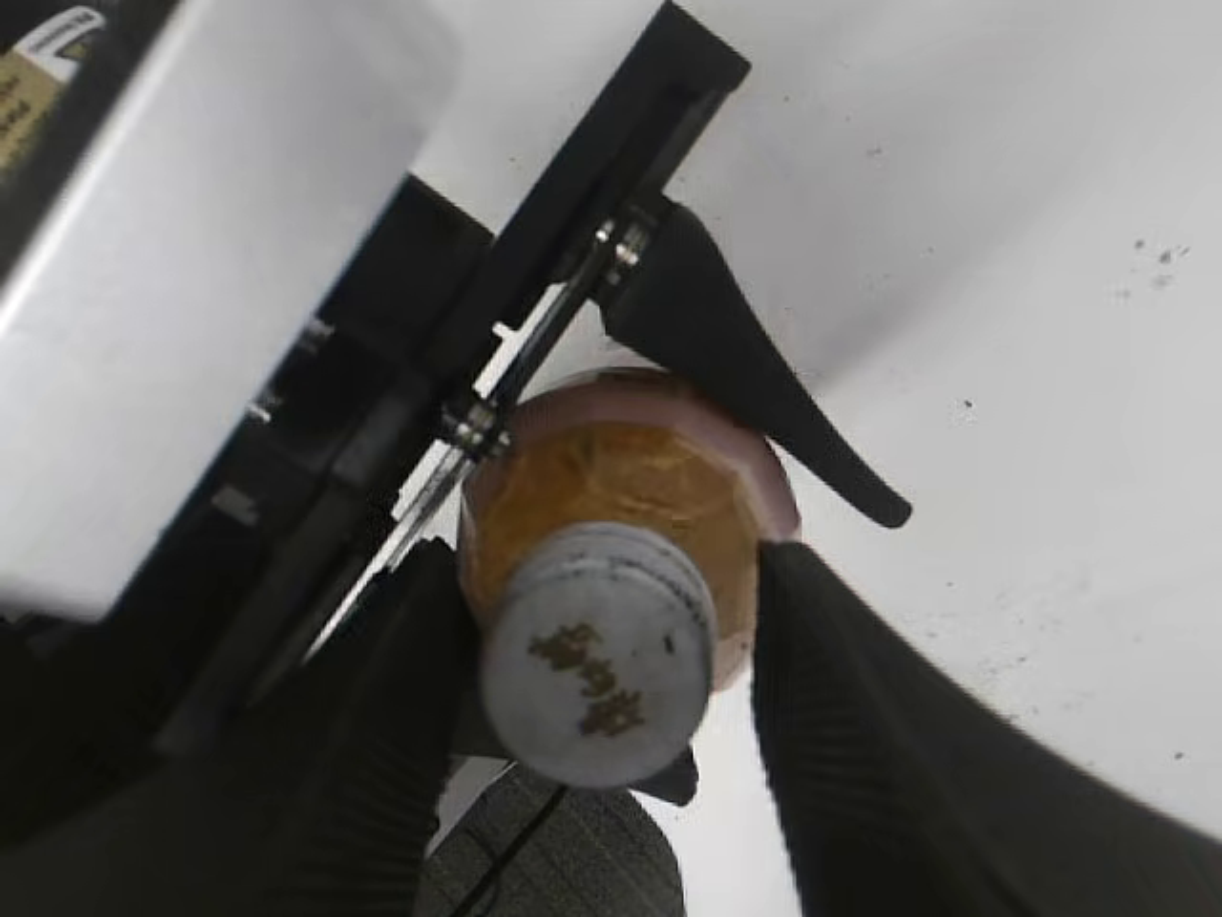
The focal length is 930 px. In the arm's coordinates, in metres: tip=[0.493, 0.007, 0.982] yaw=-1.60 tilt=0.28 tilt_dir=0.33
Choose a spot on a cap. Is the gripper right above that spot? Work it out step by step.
Cap: pixel (596, 656)
Going straight down, the gripper lands at: (607, 620)
Error right in the picture ≈ -0.001 m
Error up in the picture ≈ -0.001 m
Picture right, in the arm's axes = (cos(yaw), sin(yaw)) = (cos(-1.60), sin(-1.60)) = (-0.029, -1.000)
Picture up, in the arm's axes = (-sin(yaw), cos(yaw)) = (1.000, -0.029)
Move = error right · picture right + error up · picture up = -0.001 · (-0.029, -1.000) + (-0.001) · (1.000, -0.029) = (-0.001, 0.001) m
New position = tip + move = (0.493, 0.007) + (-0.001, 0.001) = (0.492, 0.008) m
Distance to move = √((-0.001)² + 0.001²) = 0.001 m
Lined up (within 0.02 m)? 0.001 < 0.02, so yes
